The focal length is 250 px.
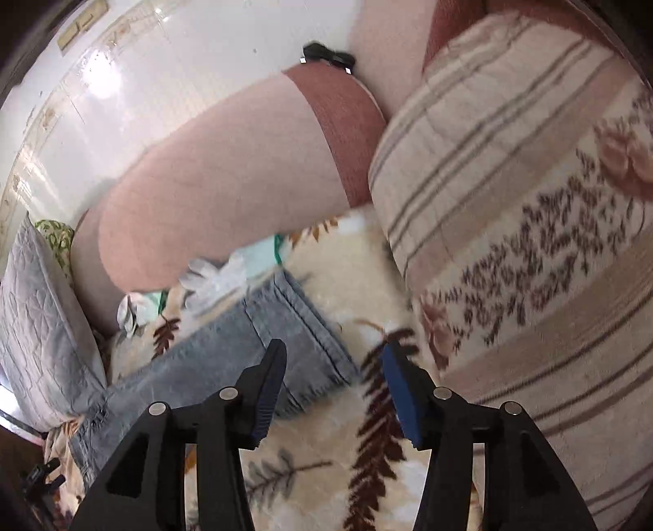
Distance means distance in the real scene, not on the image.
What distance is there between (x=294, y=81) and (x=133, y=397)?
0.550 meters

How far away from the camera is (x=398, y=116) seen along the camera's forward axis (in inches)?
8.53

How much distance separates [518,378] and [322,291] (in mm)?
218

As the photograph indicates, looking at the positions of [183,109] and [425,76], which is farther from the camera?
[183,109]

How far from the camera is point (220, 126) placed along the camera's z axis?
0.295 metres

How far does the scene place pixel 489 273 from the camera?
0.134m

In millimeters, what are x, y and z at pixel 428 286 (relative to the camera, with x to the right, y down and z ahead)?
(77, 8, 184)

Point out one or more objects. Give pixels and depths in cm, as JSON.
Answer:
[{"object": "pink bolster", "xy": [229, 184], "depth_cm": 31.2}, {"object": "large striped floral pillow", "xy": [531, 229], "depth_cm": 10.9}, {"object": "pant leg", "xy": [245, 343], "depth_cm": 27.6}, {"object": "blanket", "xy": [327, 449], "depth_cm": 18.7}]

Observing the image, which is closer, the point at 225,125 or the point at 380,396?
the point at 380,396

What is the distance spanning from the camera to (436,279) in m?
0.176

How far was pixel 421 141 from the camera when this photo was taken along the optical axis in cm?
18.9

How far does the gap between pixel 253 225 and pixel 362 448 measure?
30.8 cm

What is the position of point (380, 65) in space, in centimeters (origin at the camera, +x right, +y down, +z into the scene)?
(7.8, -32.1, 27.2)

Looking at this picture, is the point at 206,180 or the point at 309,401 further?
the point at 206,180

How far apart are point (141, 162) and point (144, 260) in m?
0.205

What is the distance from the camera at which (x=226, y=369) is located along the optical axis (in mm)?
263

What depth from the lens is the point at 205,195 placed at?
0.313 meters

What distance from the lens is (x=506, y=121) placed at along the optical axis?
0.118m
